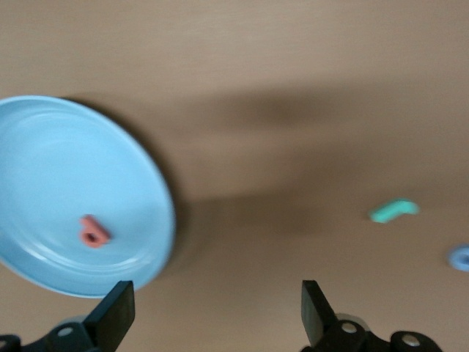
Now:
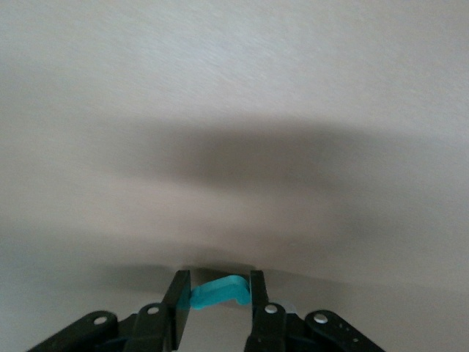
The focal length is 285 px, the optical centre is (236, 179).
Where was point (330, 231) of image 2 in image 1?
[455, 149]
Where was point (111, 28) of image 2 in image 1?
[292, 67]
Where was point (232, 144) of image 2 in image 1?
[379, 113]
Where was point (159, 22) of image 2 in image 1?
[321, 54]
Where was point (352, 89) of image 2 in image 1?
[455, 54]
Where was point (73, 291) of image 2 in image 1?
[287, 235]
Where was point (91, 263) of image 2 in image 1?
[297, 214]
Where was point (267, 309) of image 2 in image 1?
on the gripper
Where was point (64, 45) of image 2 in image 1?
[265, 86]
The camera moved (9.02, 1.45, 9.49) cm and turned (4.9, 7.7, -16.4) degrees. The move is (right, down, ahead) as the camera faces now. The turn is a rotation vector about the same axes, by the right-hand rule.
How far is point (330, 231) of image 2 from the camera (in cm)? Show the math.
Same point in image 1: (455, 149)
Lens distortion: small
With the camera's turn undone = (455, 149) rotated by (-4.9, -7.7, 16.4) degrees = (397, 227)
Parallax in x = 397 − 330 = 67 px
Pixels from centre = 397 − 236 = 161 px
Depth = (focal length × move right − pixels from centre × move ahead) ÷ parallax = (285 × 9.02 − 161 × 9.49) ÷ 67 = (2570.7 − 1527.89) ÷ 67 = 1042.81 ÷ 67 = 15.6 cm
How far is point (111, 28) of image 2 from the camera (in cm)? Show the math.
Same point in image 1: (292, 67)
Lens distortion: small
With the camera's turn undone = (292, 67) rotated by (-4.9, -7.7, 16.4) degrees = (277, 110)
Parallax in x = 277 − 111 = 166 px
Pixels from centre = 277 − 236 = 41 px
Depth = (focal length × move right − pixels from centre × move ahead) ÷ parallax = (285 × 9.02 − 41 × 9.49) ÷ 166 = (2570.7 − 389.09) ÷ 166 = 2181.61 ÷ 166 = 13.1 cm
